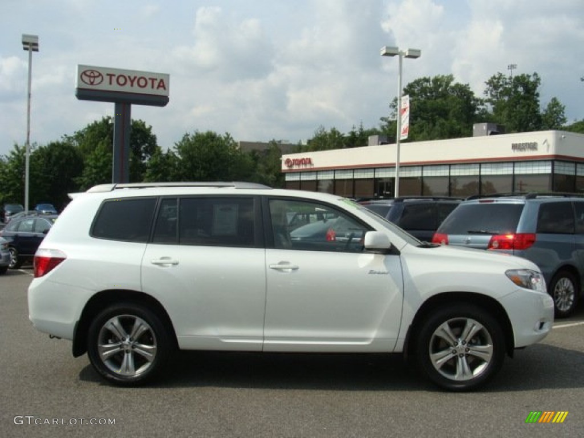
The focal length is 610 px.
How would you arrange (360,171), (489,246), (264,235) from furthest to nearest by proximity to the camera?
1. (360,171)
2. (489,246)
3. (264,235)

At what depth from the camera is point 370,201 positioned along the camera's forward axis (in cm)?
1344

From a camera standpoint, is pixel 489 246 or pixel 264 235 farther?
pixel 489 246

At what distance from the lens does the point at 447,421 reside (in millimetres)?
4629

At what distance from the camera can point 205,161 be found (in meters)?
57.1

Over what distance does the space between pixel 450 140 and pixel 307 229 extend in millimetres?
31084

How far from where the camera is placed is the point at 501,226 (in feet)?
28.9

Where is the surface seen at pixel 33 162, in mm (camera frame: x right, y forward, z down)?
(-23938, 56031, -5199)

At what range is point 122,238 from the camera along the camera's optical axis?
5.56 m

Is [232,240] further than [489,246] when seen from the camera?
No

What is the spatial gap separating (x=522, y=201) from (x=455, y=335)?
424 centimetres

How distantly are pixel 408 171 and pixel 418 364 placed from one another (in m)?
33.5

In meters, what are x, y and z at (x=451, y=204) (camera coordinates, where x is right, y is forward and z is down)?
(3.33, 12.61, -0.30)

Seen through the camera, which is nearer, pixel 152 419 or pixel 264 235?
pixel 152 419

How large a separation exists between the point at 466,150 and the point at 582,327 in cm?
2691

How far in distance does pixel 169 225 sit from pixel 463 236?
16.8 feet

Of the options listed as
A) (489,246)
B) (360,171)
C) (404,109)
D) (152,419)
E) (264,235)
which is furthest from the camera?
(360,171)

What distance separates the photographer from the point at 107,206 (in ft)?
18.7

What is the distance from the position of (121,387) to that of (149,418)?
887 mm

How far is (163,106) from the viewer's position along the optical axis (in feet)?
87.1

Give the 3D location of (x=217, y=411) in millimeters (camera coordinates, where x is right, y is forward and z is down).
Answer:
(-593, 4824, 1534)

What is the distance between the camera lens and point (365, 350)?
5285mm

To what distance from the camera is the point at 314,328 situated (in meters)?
5.27
